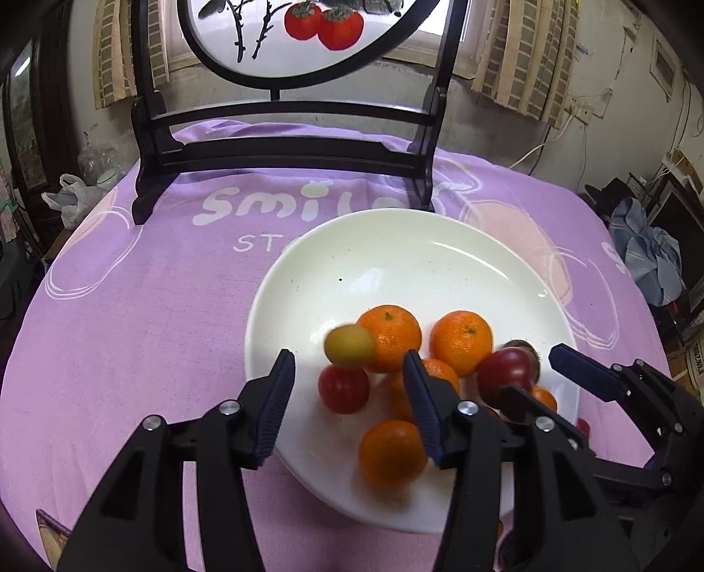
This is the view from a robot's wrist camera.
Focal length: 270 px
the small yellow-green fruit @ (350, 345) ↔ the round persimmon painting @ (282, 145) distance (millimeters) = 253
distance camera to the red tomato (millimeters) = 140
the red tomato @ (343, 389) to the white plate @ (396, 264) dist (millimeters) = 127
